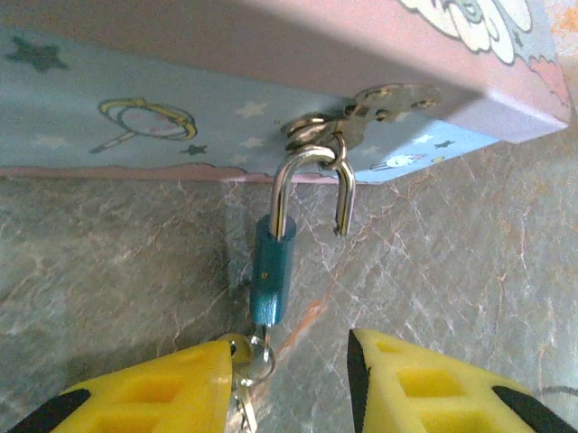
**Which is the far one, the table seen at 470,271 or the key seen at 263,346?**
table

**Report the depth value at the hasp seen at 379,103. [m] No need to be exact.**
0.07

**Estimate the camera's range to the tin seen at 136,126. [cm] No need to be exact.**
7

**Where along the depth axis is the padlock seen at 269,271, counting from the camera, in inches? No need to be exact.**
4

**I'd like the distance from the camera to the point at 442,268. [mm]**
187

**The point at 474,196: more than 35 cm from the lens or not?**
no

